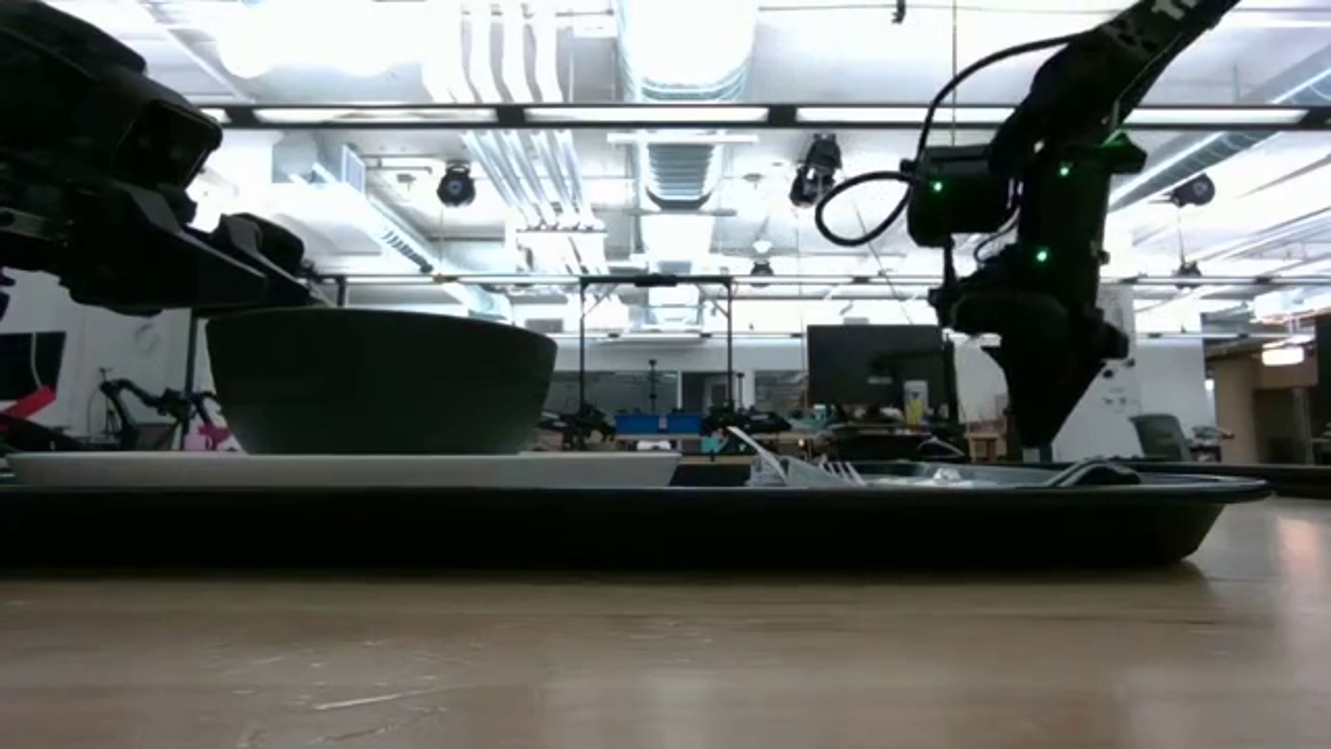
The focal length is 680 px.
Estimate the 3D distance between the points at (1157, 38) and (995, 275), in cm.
18.1
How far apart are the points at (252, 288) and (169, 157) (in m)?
0.10
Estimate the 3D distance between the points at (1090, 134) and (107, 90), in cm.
59.7
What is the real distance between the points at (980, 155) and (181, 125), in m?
0.52
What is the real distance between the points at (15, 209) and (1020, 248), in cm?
57.4
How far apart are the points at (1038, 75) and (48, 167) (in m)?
0.57
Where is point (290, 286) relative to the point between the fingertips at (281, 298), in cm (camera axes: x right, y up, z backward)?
-0.2, 0.8, -1.0
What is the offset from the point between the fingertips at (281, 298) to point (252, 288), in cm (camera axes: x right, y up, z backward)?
-0.6, 0.3, 1.4
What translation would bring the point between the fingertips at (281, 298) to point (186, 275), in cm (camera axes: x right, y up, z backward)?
-3.6, 0.9, 1.7
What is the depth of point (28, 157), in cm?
28.0
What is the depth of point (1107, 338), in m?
0.54
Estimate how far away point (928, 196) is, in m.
0.52
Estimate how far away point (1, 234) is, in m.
0.29
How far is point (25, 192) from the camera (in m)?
0.30
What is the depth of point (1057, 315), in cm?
41.9
